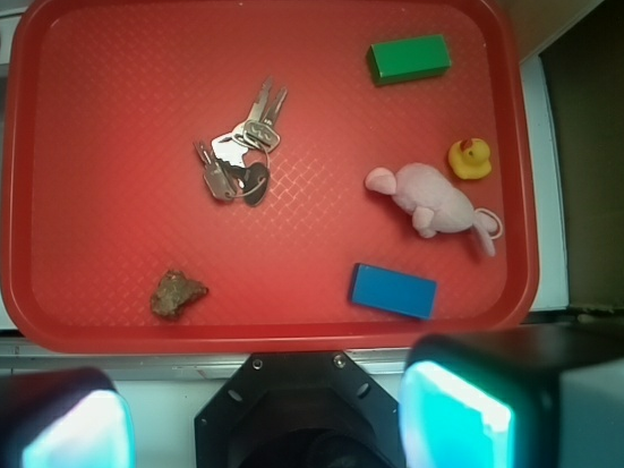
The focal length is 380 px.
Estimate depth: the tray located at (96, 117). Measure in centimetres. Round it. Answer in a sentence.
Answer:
The distance between the lens and the tray located at (96, 117) is 29 cm.
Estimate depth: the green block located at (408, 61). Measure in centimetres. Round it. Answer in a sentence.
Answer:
The distance between the lens and the green block located at (408, 61) is 29 cm.
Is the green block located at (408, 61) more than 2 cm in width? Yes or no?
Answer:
Yes
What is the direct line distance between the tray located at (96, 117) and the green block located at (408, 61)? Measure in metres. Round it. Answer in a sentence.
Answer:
The straight-line distance between the tray located at (96, 117) and the green block located at (408, 61) is 0.25 m.
